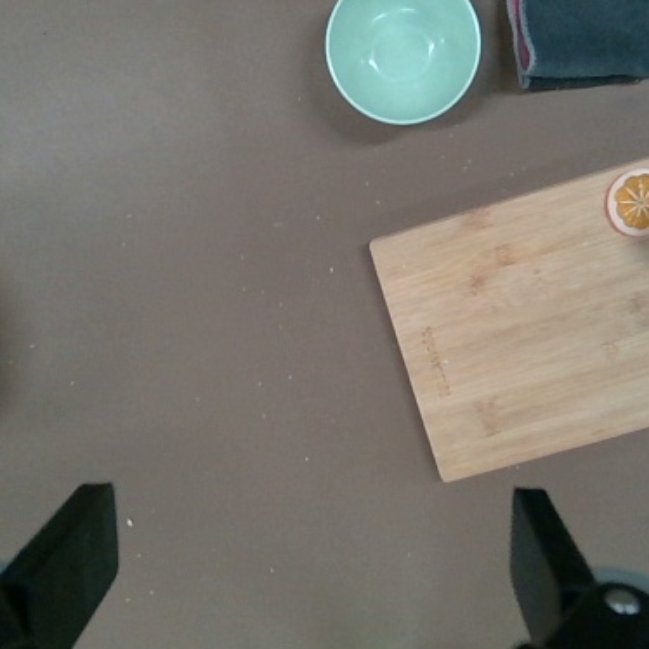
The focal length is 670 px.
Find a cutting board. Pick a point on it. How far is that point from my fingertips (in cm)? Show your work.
Where the fingertips would meet: at (320, 504), depth ≈ 16.4 cm
Cutting board: at (531, 313), depth ≈ 59.6 cm
Forward = object depth - fingertip depth = 59.6 - 16.4 = 43.2 cm
Right of the fingertips ≈ 15.8 cm
Down from the fingertips ≈ -1.2 cm
Distance = √(forward² + right² + down²) = √(43.2² + 15.8² + (-1.2)²) = 46.0 cm
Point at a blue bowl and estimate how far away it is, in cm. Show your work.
Location: (405, 30)
Edge pixels: (327, 44), (479, 44)
Size in pixels = 479 - 327 = 152 px
True size ≈ 11.9 cm
Distance = focal length × true size / size in pixels = 670 × 11.9 / 152 = 52.5 cm
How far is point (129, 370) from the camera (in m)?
0.627
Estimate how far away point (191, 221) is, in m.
0.601
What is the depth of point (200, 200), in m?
0.597
